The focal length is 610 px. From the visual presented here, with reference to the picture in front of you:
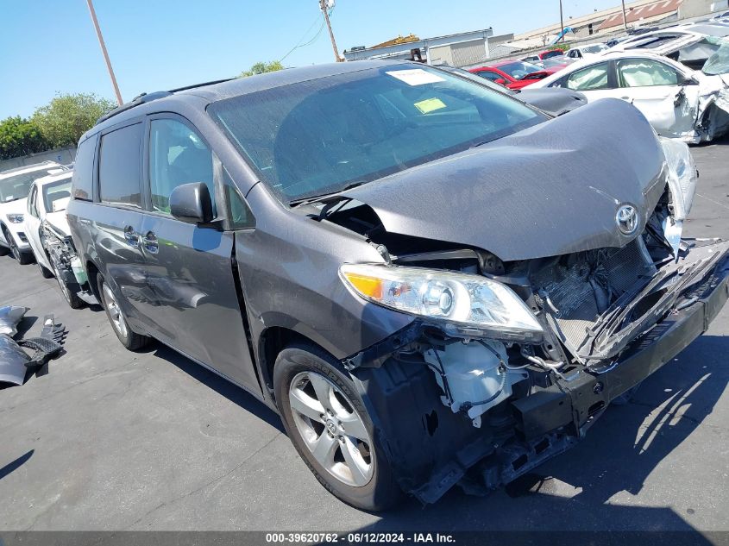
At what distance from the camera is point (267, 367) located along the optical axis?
9.94 feet

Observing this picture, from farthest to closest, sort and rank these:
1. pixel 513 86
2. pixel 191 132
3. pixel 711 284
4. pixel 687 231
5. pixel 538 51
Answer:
1. pixel 538 51
2. pixel 513 86
3. pixel 687 231
4. pixel 191 132
5. pixel 711 284

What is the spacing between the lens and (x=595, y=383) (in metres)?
2.27

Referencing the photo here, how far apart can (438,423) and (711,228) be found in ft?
14.2

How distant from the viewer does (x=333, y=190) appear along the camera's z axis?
293cm

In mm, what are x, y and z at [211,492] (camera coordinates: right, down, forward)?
(-828, 1193, 3324)

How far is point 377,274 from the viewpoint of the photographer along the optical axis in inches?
90.5

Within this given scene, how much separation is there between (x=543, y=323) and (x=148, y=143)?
2728 mm

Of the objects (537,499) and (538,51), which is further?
(538,51)

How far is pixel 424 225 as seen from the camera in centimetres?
232

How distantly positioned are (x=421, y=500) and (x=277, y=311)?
989 millimetres

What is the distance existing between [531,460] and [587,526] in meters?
0.40

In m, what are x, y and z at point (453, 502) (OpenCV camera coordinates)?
(0.41, 1.05, 2.81)

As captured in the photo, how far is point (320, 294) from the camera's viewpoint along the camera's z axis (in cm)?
245

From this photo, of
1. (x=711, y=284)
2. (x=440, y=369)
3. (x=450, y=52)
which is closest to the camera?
(x=440, y=369)

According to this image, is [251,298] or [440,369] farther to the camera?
[251,298]

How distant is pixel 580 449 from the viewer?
296 centimetres

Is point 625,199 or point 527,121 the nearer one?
point 625,199

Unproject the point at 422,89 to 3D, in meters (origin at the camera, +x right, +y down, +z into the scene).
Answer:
(0.36, -1.14, 3.81)

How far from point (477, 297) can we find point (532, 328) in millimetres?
226

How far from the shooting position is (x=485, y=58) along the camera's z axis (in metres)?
56.3

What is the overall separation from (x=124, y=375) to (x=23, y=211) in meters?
8.15

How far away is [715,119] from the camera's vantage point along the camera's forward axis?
29.1 feet
